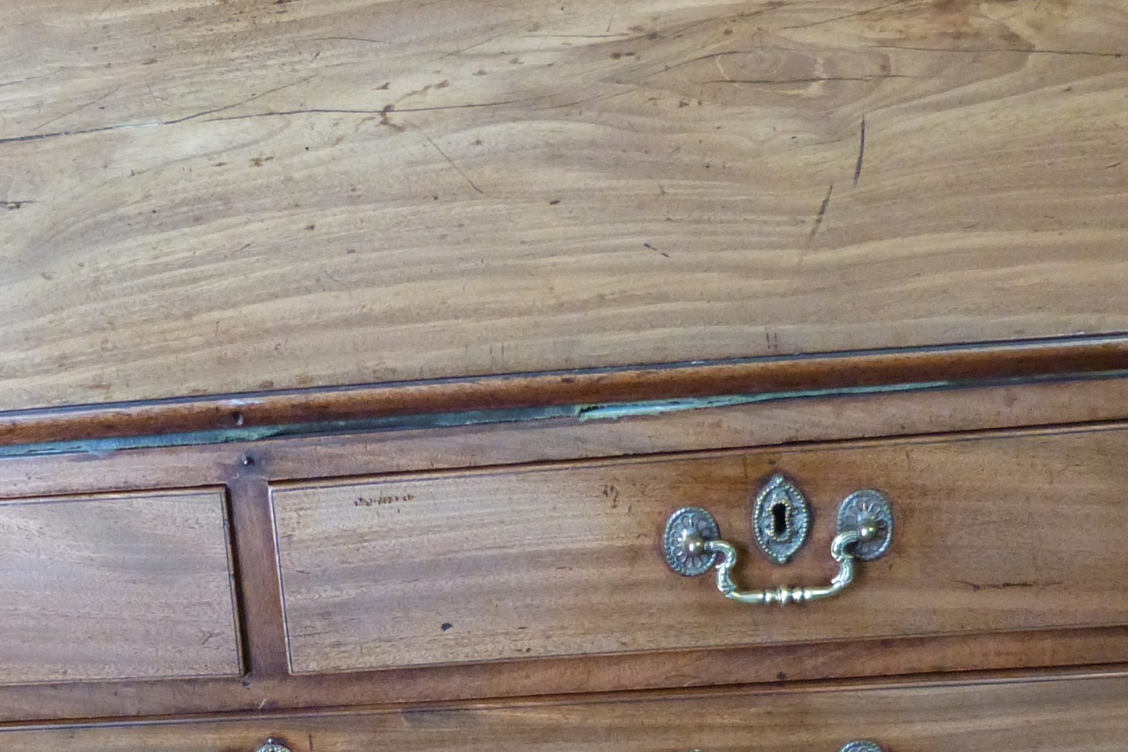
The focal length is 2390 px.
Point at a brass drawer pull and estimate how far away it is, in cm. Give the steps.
Position in the image: (775, 536)
Edge pixels: (663, 554), (896, 528)
Apparent size = √((896 - 663)² + (554 - 528)²) = 234 px
True size ≈ 11.3 cm
Depth = focal length · true size / apparent size = 2390 · 11.3 / 234 = 115.4 cm
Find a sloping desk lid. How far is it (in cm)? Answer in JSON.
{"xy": [348, 128], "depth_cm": 120.2}
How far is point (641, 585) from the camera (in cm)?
116.9
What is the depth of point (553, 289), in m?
1.156
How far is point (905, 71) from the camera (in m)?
1.166
